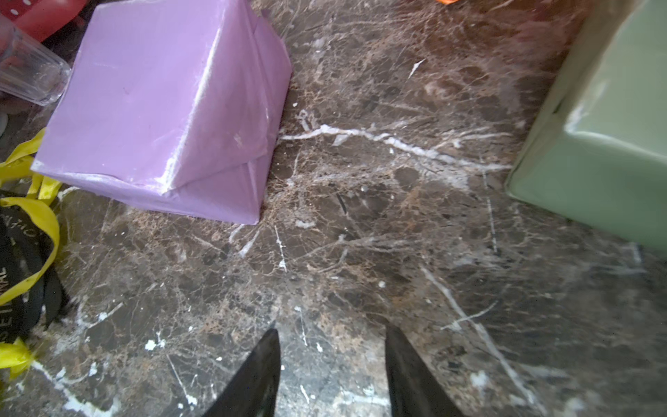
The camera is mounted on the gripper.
Question: Are you pointing at the lilac box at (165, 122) closely enough that the miss is under 2 inches? Format: JSON
Answer: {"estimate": false}

Question: how far ahead of the gripper tips is the lilac box along its axis
(in inches) Format: JSON
Answer: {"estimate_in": 2.8}

